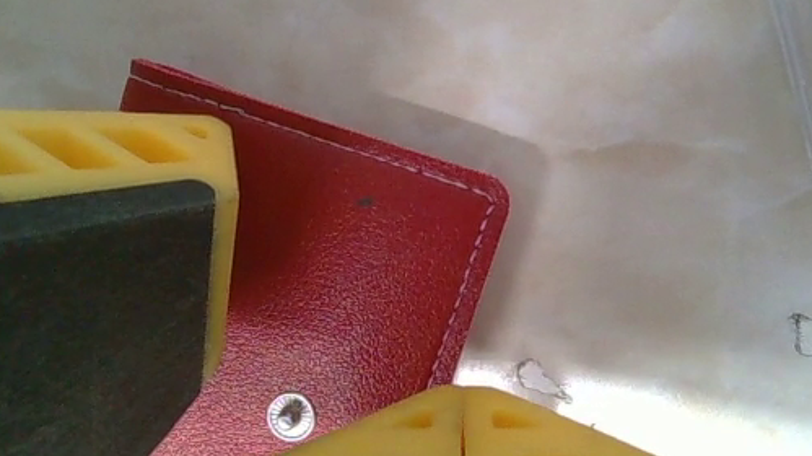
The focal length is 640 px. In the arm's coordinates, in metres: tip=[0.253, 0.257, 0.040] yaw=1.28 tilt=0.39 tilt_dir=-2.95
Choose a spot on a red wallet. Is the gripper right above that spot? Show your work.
Red wallet: at (368, 238)
Going straight down, the gripper lands at: (494, 338)
Error right in the image ≈ -0.021 m
Error up in the image ≈ 0.022 m
Image right, in the arm's axes = (cos(yaw), sin(yaw)) = (cos(1.28), sin(1.28)) = (0.287, 0.958)
Image up, in the arm's axes = (-sin(yaw), cos(yaw)) = (-0.958, 0.287)
Move = error right × image right + error up × image up = -0.021 × (0.287, 0.958) + 0.022 × (-0.958, 0.287) = (-0.027, -0.014) m
New position = tip + move = (0.253, 0.257) + (-0.027, -0.014) = (0.226, 0.243) m
Distance to move = √((-0.027)² + (-0.014)²) = 0.030 m
Lined up (within 0.02 m)? 0.030 ≥ 0.02, so no
